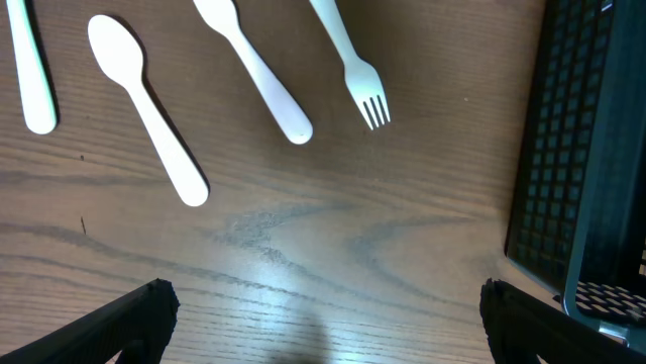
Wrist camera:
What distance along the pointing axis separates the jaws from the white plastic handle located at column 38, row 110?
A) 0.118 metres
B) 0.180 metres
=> B
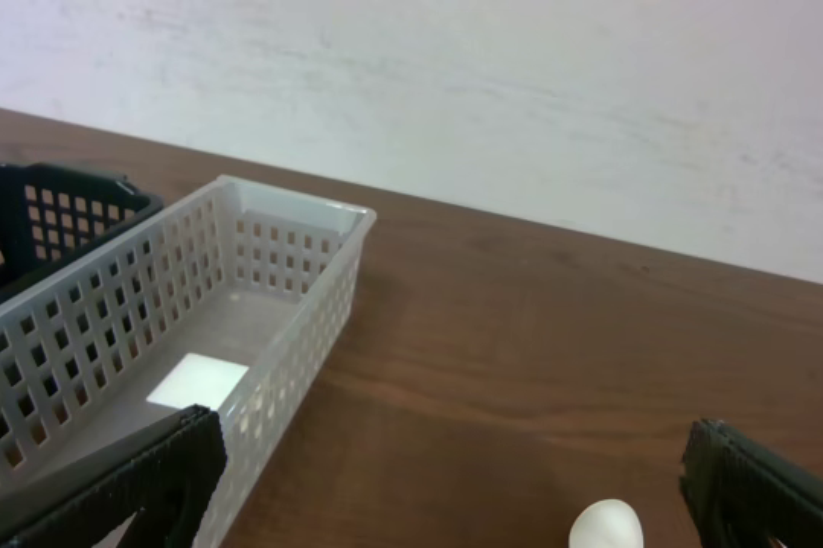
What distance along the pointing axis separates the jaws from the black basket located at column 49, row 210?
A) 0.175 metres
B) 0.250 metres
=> B
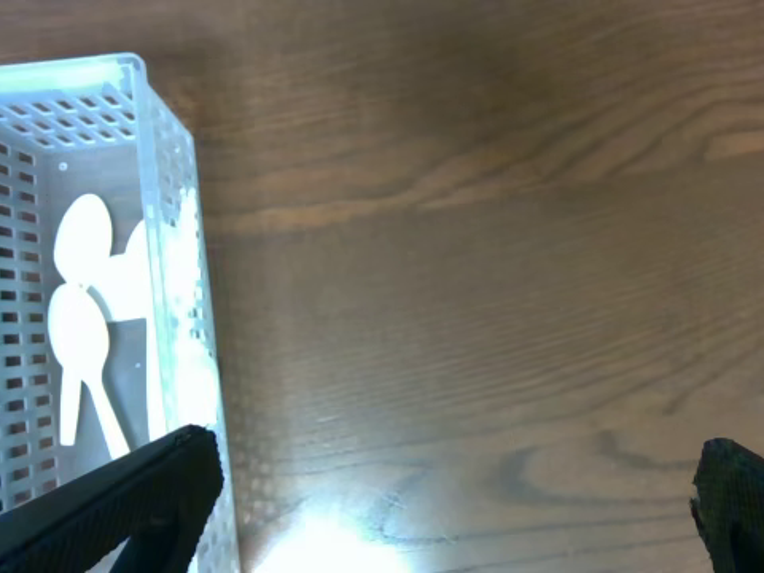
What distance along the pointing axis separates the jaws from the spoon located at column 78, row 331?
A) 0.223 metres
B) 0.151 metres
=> A
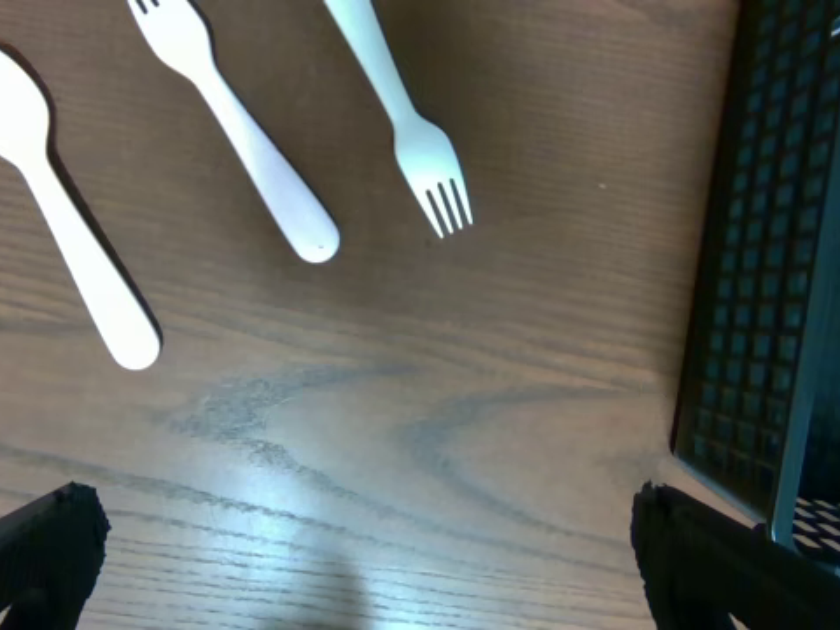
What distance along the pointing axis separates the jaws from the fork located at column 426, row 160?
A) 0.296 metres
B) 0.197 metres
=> B
